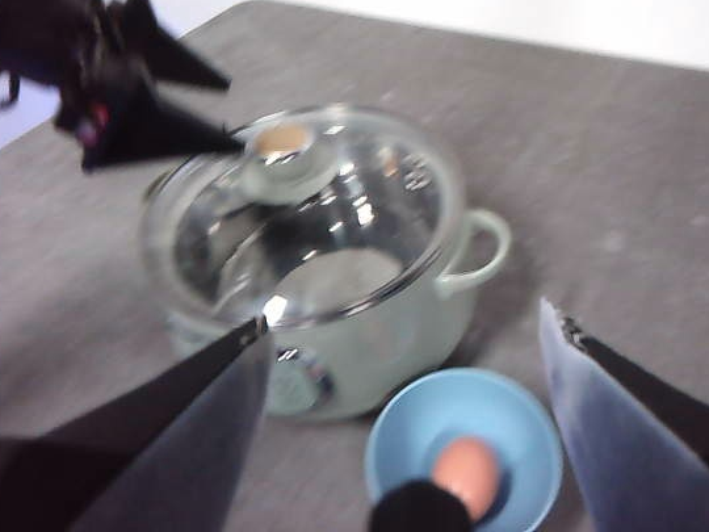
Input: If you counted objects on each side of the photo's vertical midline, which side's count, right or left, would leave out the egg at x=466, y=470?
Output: left
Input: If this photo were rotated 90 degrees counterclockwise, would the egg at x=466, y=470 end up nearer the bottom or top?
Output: top
